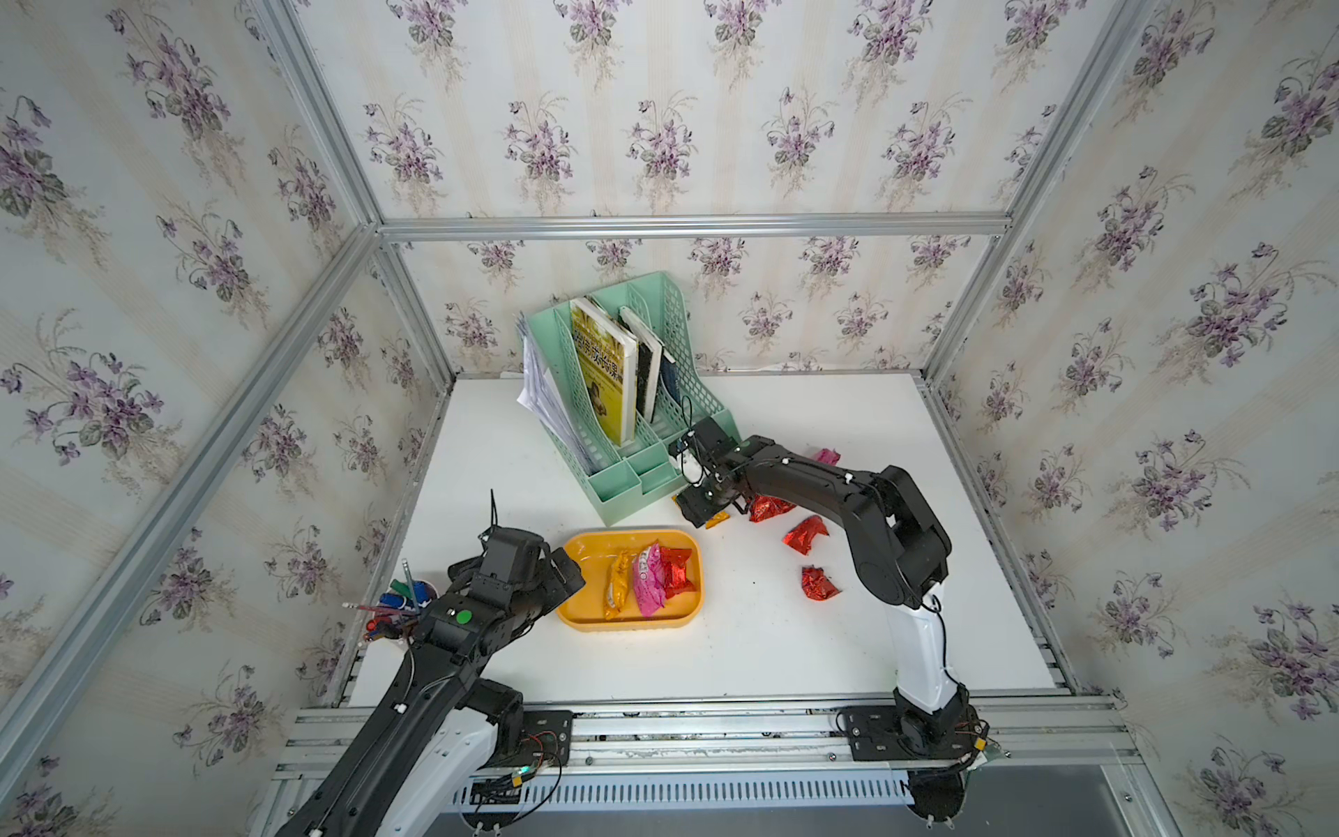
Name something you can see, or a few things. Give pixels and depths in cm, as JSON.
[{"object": "yellow cover book", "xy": [609, 353], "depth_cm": 94.6}, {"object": "dark blue book", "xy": [671, 381], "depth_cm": 105.8}, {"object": "pen holder with pens", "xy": [406, 597], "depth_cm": 78.2}, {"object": "white paper stack", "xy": [537, 393], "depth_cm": 79.6}, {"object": "black white book", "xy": [648, 347], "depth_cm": 98.2}]
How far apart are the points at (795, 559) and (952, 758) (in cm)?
35.3
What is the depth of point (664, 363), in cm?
102.1
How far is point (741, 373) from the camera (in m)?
1.272
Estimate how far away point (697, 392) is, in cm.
114.1
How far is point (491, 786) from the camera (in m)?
0.717
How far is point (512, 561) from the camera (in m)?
0.590
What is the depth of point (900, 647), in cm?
61.9
